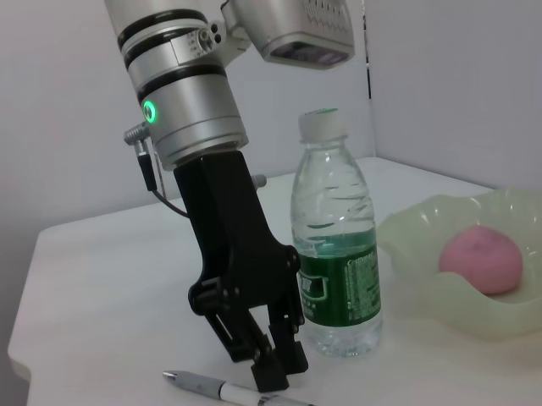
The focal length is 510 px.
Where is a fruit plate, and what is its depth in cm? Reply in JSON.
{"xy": [423, 222], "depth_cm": 50.1}
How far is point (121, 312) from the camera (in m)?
0.501
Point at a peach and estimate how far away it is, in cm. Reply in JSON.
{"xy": [479, 259], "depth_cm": 42.5}
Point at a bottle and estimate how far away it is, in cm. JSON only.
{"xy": [335, 233], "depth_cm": 34.7}
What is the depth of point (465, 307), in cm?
36.1
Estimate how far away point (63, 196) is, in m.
0.837
